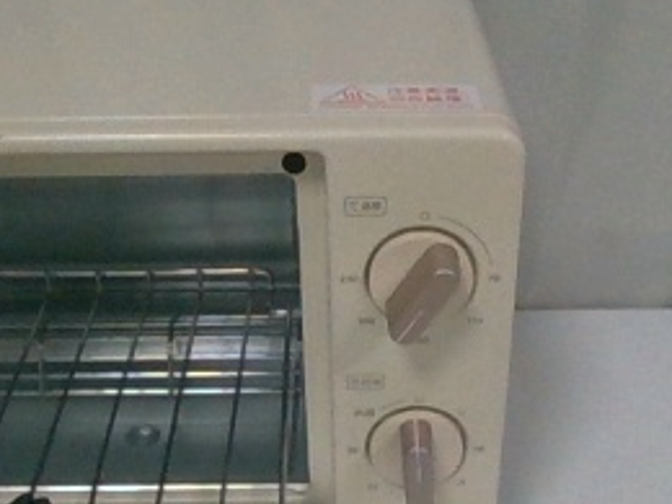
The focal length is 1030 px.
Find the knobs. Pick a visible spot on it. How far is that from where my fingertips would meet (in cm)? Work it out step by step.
Where the fingertips would meet: pixel (426, 502), depth ≈ 10.0 cm
Knobs: pixel (414, 285), depth ≈ 33.3 cm
Forward = object depth - fingertip depth = 33.3 - 10.0 = 23.3 cm
Right of the fingertips ≈ 1.5 cm
Down from the fingertips ≈ -1.8 cm
Distance = √(forward² + right² + down²) = √(23.3² + 1.5² + (-1.8)²) = 23.4 cm
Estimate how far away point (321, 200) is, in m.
0.323
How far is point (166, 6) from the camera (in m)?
0.428
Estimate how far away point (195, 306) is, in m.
0.510
